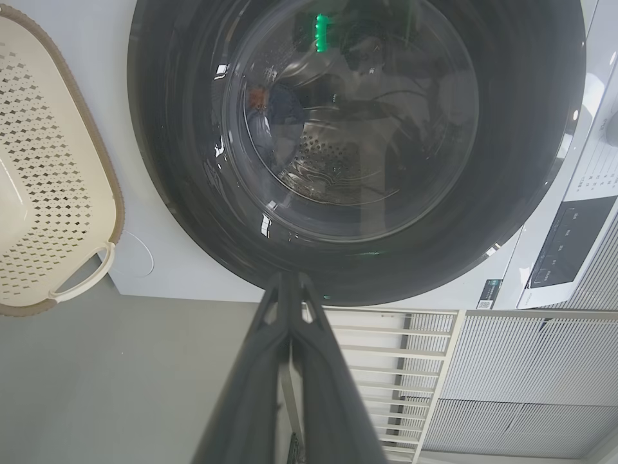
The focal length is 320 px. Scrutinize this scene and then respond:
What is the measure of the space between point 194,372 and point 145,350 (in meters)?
0.256

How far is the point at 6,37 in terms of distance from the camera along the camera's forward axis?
0.298 metres

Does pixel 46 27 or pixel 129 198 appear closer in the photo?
pixel 46 27

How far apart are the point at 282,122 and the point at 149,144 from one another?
0.164 meters

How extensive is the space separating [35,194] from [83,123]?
139 millimetres

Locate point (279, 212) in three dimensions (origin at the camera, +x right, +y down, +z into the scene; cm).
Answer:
(-4.1, -2.6, 44.1)

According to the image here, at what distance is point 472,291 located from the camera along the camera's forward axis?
457 millimetres

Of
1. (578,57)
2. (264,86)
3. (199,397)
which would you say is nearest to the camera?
(578,57)

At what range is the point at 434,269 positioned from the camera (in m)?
0.404

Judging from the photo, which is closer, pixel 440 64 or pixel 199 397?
pixel 440 64

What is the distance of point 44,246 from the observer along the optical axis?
1.329ft

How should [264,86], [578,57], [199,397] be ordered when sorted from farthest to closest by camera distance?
[199,397], [264,86], [578,57]

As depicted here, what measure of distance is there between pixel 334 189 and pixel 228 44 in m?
0.218

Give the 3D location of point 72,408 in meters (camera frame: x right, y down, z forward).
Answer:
(-0.394, 0.296, 0.502)

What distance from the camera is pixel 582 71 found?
27.5 centimetres

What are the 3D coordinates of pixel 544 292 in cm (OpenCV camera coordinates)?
(33.7, 8.7, 45.5)

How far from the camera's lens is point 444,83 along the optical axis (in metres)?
0.347

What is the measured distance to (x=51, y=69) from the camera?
34.3 centimetres

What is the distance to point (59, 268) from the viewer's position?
14.74 inches

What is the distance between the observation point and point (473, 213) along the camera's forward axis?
370mm

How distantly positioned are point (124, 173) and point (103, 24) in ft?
0.616

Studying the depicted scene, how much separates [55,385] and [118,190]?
1.076ft
